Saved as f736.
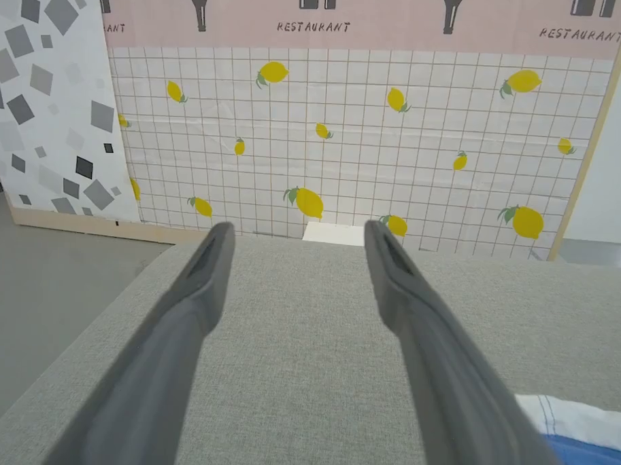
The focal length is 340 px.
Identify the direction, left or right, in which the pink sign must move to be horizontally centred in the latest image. left
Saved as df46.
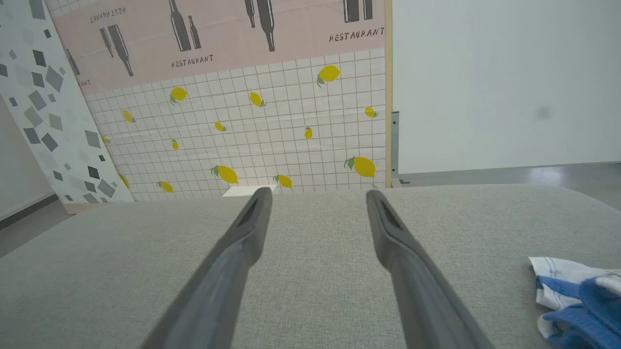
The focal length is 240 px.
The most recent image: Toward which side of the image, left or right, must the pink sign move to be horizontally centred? right
